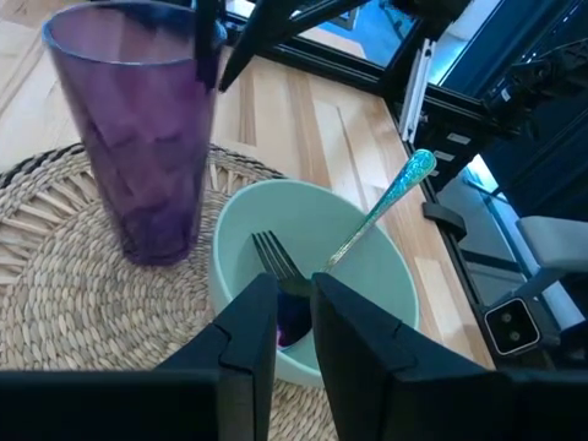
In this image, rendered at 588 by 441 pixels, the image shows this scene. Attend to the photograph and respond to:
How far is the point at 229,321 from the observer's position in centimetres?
7.4

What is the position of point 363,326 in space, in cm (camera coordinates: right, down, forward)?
(1.3, 2.0, 7.5)

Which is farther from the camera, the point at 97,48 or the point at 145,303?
the point at 145,303

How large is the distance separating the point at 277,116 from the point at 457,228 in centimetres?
26.4

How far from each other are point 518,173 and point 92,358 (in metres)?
2.81

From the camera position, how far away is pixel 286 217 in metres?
0.33

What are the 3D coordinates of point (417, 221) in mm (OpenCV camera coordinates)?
(146, 1, 491)

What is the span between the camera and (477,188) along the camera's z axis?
254.7 cm

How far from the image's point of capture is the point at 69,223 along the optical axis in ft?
0.96

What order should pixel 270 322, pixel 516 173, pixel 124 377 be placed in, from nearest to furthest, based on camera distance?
pixel 124 377
pixel 270 322
pixel 516 173

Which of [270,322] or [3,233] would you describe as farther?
[3,233]

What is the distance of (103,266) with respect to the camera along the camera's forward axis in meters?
0.28

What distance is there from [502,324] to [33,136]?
468mm

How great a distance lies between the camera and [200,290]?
0.30 m

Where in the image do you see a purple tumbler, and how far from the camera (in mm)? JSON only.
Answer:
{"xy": [145, 135], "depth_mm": 206}

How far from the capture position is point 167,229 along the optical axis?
0.27 meters

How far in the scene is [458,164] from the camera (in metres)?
0.80

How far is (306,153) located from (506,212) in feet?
7.58
